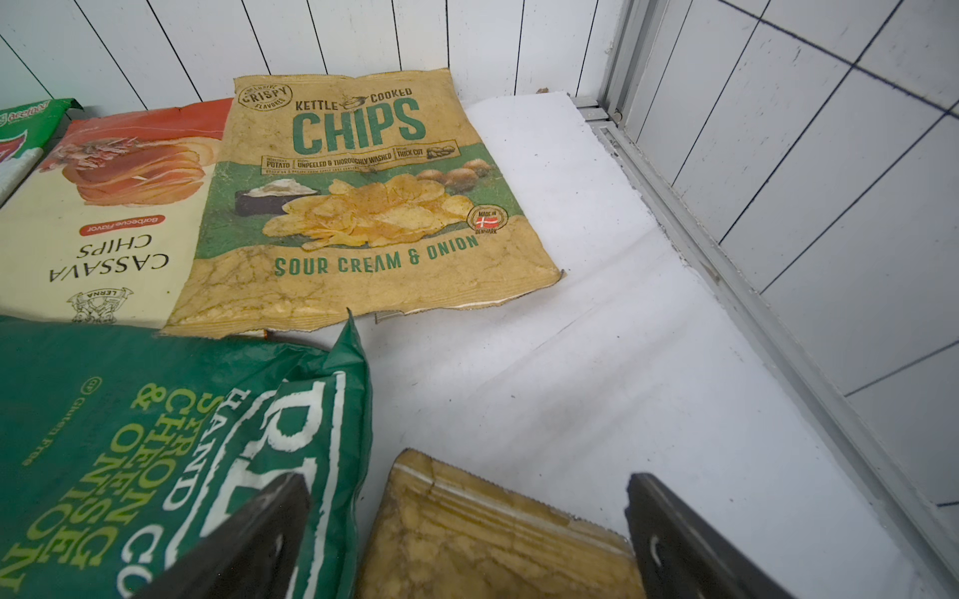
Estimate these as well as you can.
Input: Question for the scene: gripper goes 30 mm ahead in its facing direction — is the green bag near column 151, row 429 still beyond it?
Output: yes
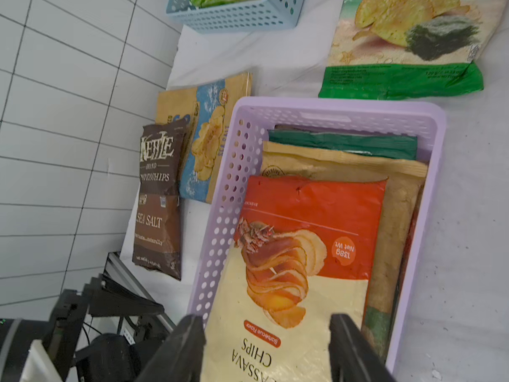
Input: Question for the scene: gripper goes 340 mm ahead in its facing direction — is the orange-cream bag near column 296, row 270 still beyond it?
Output: no
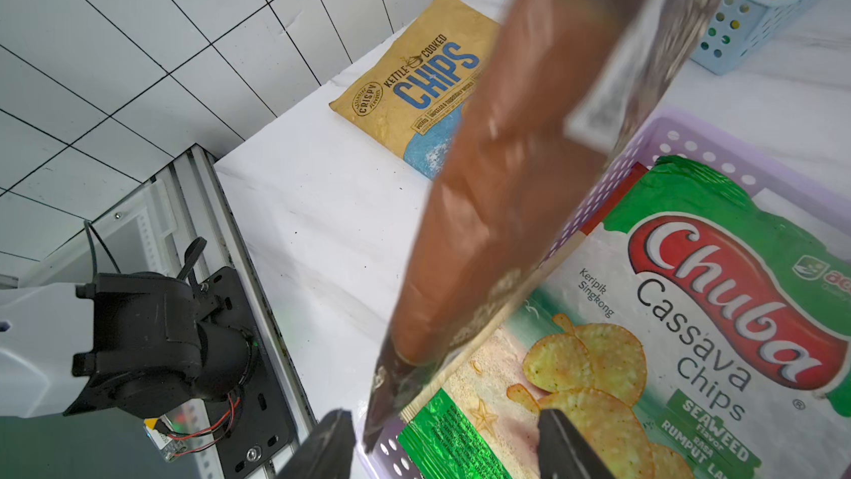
Input: Question for the scene: gripper goes 180 mm ahead in its facing direction — is the tan CHIPS bag near column 408, row 97 still beyond it?
Output: yes
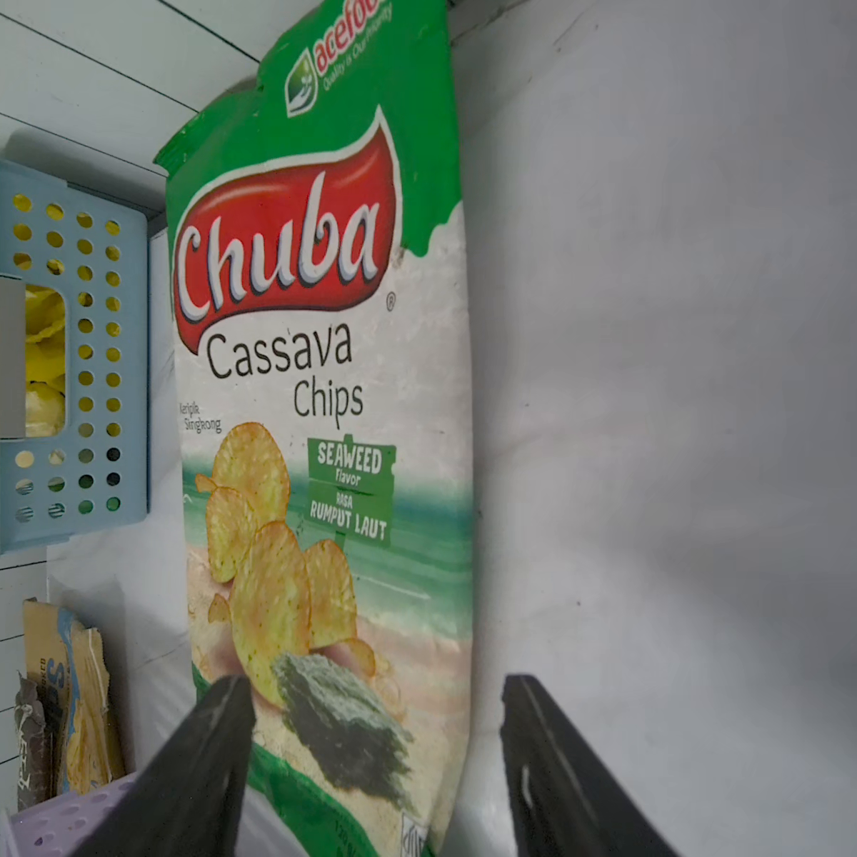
Input: Question for the scene: gripper goes 170 mm ahead in its facing direction — is the lilac basket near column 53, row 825 still beyond it?
Output: no
